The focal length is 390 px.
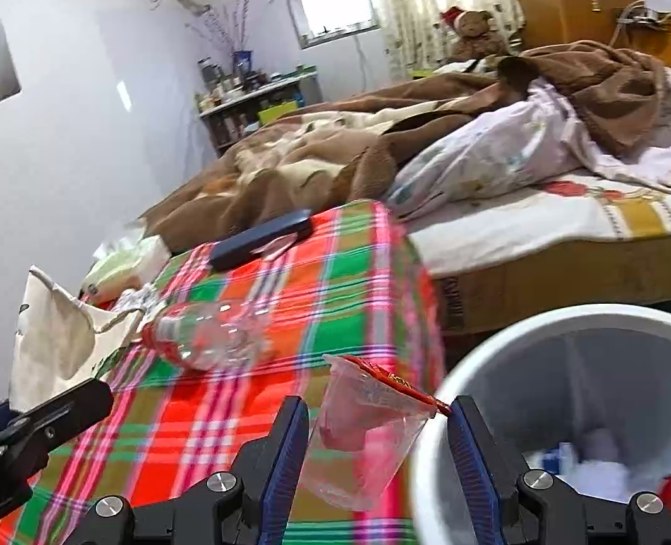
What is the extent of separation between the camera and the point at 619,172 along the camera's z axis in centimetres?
62.4

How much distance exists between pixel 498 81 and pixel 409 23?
1.781m

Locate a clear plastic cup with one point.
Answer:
(364, 442)

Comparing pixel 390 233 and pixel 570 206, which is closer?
pixel 390 233

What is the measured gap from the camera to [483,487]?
0.234 ft

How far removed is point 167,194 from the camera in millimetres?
1954

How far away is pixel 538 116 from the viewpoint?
26.76 inches

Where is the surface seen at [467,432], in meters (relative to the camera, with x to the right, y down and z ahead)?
(0.034, 0.041, 0.090)

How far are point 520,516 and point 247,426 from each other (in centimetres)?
23.4

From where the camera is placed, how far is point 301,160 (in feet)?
2.968

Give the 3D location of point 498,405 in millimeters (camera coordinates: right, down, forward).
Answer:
(118, 96, 252)

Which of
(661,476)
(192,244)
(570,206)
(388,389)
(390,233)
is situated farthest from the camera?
(192,244)

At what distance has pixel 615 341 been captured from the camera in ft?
0.756

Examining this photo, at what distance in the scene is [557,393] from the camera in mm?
264

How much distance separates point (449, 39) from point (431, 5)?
27.1cm

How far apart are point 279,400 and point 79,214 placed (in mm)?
1548

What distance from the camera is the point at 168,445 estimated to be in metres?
0.268

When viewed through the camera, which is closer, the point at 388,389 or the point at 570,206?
the point at 388,389
